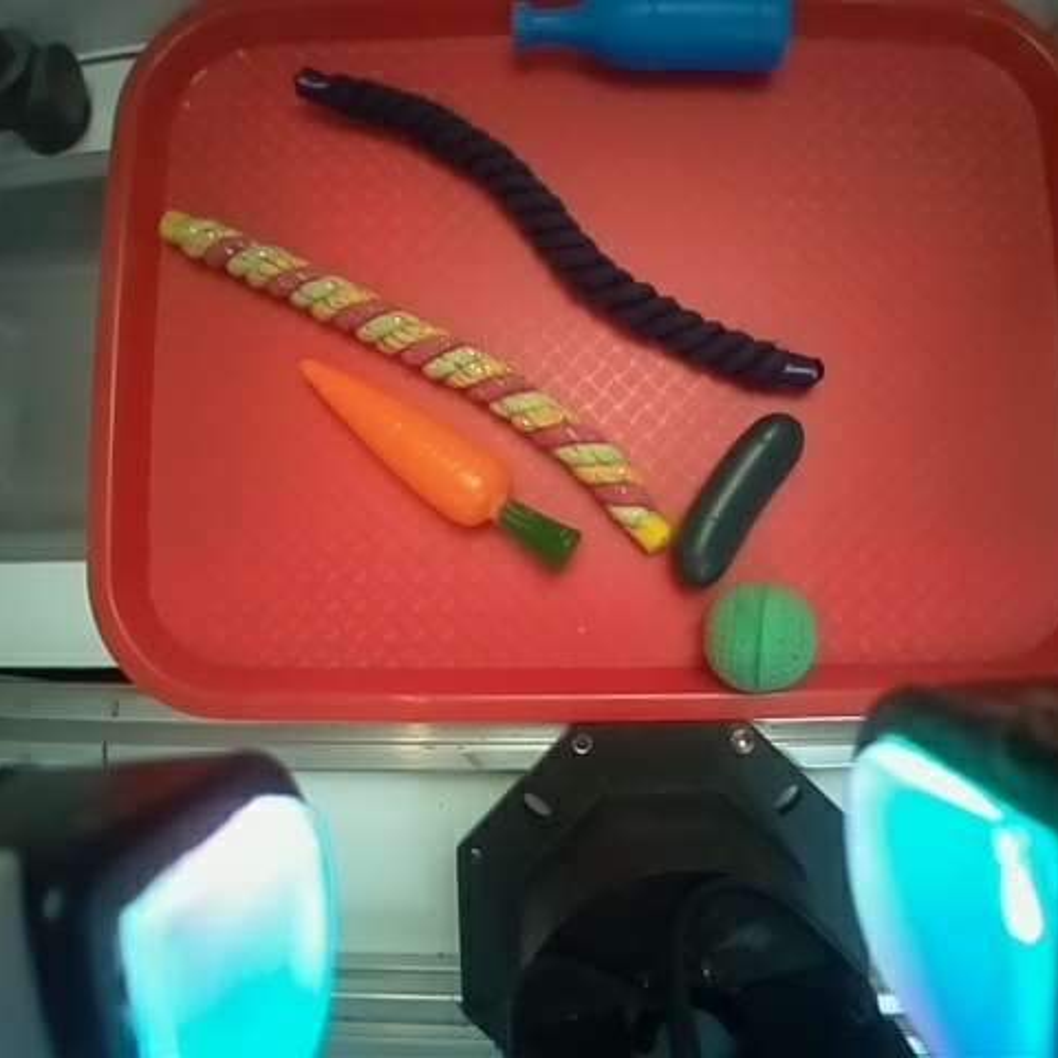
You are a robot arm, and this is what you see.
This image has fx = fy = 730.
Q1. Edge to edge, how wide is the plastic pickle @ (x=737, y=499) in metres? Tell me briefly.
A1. 0.022 m, roughly.

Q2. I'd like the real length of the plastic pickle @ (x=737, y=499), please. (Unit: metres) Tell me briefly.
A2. Looks like 0.071 m.

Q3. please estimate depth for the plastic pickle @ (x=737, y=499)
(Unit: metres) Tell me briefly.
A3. 0.263 m.

